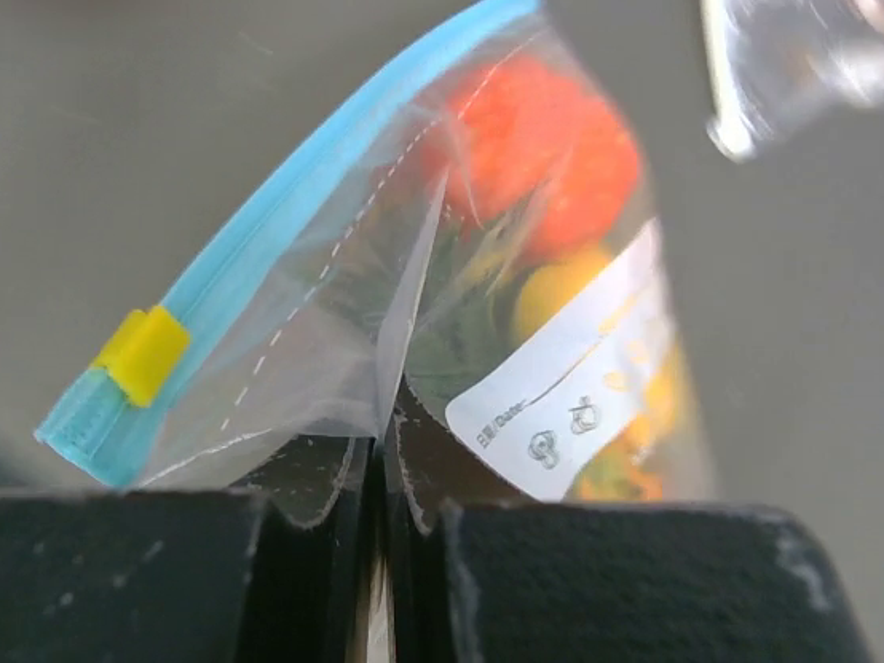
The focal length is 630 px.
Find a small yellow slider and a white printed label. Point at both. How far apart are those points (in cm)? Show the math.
Small yellow slider: pixel (142, 353), depth ≈ 10.2 cm
White printed label: pixel (562, 378), depth ≈ 17.8 cm
Gap across the image ≈ 9.0 cm
Depth gap = 17.8 − 10.2 = 7.6 cm
Total distance = √(gap across the image² + depth gap²) = √(9.0² + 7.6²) = 11.8 cm
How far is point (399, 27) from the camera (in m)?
0.321
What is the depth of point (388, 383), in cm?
12.4
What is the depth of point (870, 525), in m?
0.345
